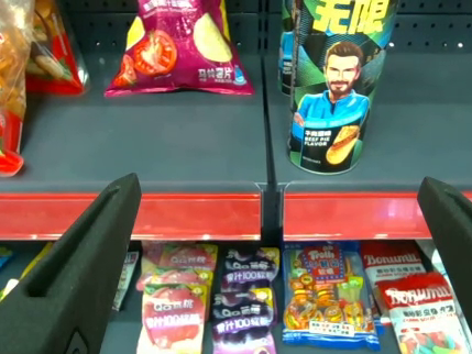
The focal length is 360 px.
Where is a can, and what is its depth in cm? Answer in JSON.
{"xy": [341, 26], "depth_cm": 22.5}
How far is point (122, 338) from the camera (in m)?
0.630
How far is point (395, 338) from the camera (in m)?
0.618
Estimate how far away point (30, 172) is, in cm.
30.7
